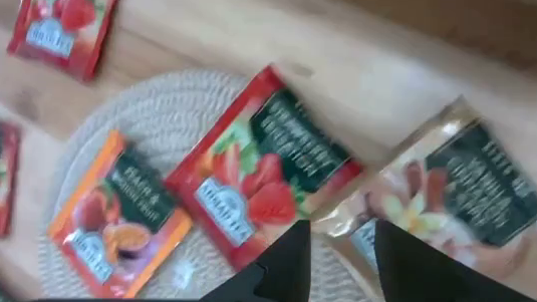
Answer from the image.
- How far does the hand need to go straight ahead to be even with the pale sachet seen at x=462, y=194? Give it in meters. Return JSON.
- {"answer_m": 0.020}
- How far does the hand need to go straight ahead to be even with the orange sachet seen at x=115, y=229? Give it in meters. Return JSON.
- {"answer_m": 0.048}
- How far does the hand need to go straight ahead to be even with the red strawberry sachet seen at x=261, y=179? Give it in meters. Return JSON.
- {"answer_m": 0.033}
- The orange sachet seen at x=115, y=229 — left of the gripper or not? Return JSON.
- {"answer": true}
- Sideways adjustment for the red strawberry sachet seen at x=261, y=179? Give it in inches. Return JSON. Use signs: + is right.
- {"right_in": -1.3}
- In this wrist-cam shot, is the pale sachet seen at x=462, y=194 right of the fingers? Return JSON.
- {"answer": true}
